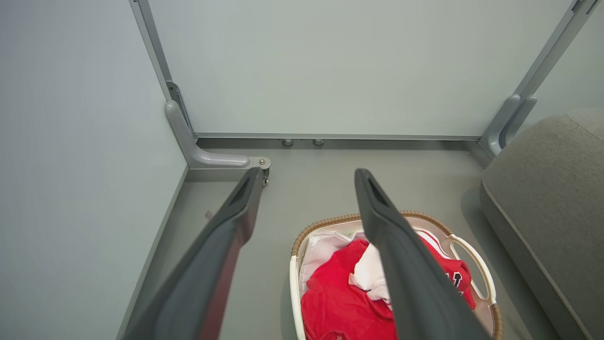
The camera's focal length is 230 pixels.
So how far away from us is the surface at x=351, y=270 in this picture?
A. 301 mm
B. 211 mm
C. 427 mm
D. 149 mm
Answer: C. 427 mm
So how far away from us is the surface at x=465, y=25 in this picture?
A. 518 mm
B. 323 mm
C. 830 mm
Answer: A. 518 mm
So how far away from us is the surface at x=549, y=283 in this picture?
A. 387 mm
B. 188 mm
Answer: A. 387 mm
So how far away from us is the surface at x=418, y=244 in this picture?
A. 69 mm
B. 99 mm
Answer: A. 69 mm
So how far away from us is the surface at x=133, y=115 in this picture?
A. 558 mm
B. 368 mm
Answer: B. 368 mm
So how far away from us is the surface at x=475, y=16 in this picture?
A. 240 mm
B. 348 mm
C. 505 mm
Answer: C. 505 mm
